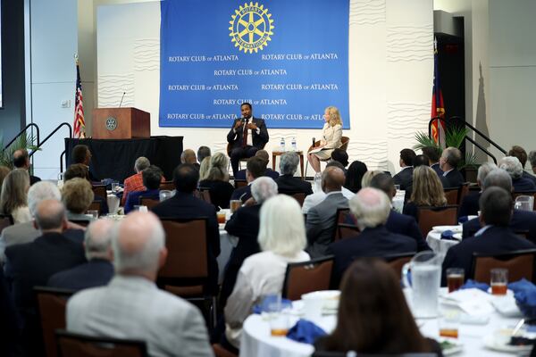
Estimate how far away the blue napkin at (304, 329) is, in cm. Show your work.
Opposite edges: (295, 323), (326, 335)
Real size ≈ 12.5 cm
Apparent size = sqrt((326 - 295)^2 + (335 - 323)^2) = 33 px
Focal length ≈ 840 px
Depth = focal length * real size / apparent size = 840 * 12.5 / 33 = 318.2 cm
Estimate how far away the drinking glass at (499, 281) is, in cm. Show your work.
Opposite edges: (499, 268), (498, 295)
Real size ≈ 12.3 cm
Apparent size = sqrt((499 - 498)^2 + (295 - 268)^2) = 27 px
Depth = focal length * real size / apparent size = 840 * 12.3 / 27 = 382.7 cm
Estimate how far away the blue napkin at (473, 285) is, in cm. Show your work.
Opposite edges: (463, 284), (489, 288)
Real size ≈ 12.5 cm
Apparent size = sqrt((489 - 463)^2 + (288 - 284)^2) = 26 px
Depth = focal length * real size / apparent size = 840 * 12.5 / 26 = 403.8 cm
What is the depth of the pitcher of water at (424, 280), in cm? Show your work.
Opposite edges: (423, 251), (419, 318)
Real size ≈ 28.1 cm
Apparent size = sqrt((423 - 419)^2 + (318 - 251)^2) = 67 px
Depth = focal length * real size / apparent size = 840 * 28.1 / 67 = 352.3 cm
